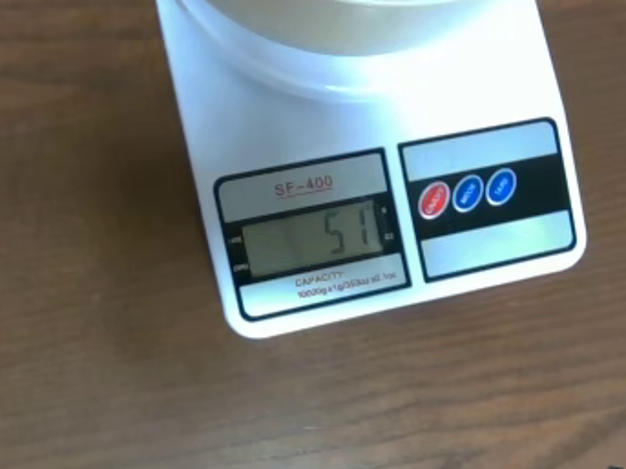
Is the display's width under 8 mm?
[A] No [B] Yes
[A]
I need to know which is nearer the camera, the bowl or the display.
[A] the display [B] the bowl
[B]
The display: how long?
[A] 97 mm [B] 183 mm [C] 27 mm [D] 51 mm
[D]
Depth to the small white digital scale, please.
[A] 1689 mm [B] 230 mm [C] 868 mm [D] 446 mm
[B]
